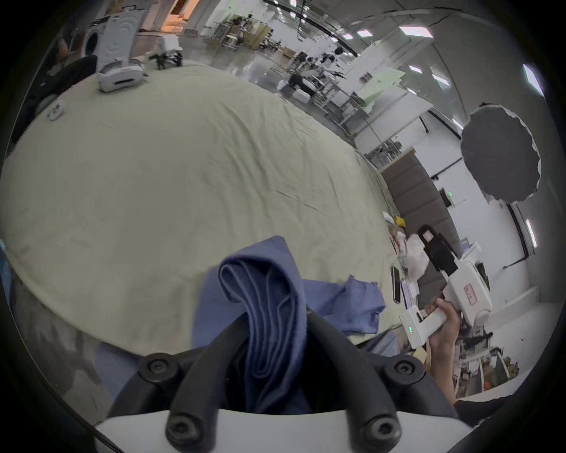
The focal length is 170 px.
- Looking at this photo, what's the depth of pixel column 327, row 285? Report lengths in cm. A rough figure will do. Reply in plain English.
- The distance from the camera to pixel column 327, row 285 is 34 centimeters.
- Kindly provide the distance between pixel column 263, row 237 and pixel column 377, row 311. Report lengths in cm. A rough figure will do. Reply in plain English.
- Measured in 3D, the distance from pixel column 263, row 237 to pixel column 377, row 311 is 36 centimeters.
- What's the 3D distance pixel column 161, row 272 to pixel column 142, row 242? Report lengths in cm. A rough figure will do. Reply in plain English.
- From pixel column 161, row 272 to pixel column 142, row 242 it is 6 centimeters.
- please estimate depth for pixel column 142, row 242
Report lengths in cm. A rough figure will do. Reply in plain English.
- Along the camera's viewing axis, pixel column 142, row 242 is 19 centimeters out.
